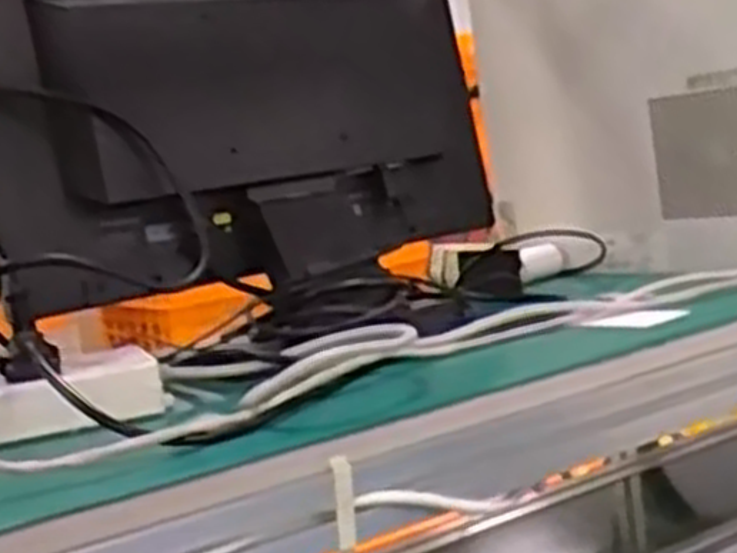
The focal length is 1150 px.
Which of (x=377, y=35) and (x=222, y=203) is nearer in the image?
(x=222, y=203)

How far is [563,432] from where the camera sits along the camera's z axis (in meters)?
0.68

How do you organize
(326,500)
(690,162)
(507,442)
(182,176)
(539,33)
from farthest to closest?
(539,33) → (690,162) → (182,176) → (507,442) → (326,500)

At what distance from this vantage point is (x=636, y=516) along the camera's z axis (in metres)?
1.27

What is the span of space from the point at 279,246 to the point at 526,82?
0.38 m

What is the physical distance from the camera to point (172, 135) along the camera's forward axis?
2.540 ft

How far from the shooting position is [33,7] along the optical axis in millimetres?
743

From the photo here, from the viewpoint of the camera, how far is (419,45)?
935 mm

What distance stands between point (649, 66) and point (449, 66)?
0.17 metres

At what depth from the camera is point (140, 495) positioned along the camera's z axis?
1.700 ft

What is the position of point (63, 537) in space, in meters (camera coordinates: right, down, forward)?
(-0.131, 0.112, 0.492)

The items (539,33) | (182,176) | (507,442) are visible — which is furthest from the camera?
(539,33)

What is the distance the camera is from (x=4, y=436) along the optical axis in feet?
2.03

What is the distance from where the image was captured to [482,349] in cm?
75.7

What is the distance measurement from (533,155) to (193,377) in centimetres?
49.7

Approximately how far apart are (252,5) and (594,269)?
0.40 metres

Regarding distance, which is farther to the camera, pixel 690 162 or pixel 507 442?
pixel 690 162

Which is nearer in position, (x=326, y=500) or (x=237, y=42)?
(x=326, y=500)

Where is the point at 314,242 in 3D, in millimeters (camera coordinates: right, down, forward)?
(-40, -26, 863)

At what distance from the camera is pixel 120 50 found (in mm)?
756

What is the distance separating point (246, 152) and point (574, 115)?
0.38 m

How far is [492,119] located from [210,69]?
0.40 meters

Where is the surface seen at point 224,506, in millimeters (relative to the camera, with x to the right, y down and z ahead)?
(-67, 107, 538)
